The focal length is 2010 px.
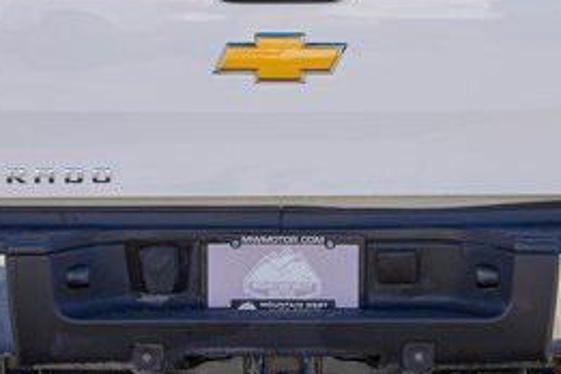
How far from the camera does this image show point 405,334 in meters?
4.18

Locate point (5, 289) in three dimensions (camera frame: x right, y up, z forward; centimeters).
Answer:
(-57, -21, 417)

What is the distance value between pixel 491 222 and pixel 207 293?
612mm

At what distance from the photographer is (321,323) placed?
4179mm

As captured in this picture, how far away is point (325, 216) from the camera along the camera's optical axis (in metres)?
4.21

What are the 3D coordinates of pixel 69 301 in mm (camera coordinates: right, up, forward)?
(-440, -240, 4205)

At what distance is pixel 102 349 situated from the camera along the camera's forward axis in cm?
422

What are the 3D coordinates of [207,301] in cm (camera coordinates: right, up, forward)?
(-15, -24, 422)

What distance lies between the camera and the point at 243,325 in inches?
165

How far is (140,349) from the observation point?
13.8 feet

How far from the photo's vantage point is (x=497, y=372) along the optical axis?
4904mm

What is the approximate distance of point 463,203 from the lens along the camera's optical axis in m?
4.23

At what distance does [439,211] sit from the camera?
13.9 feet
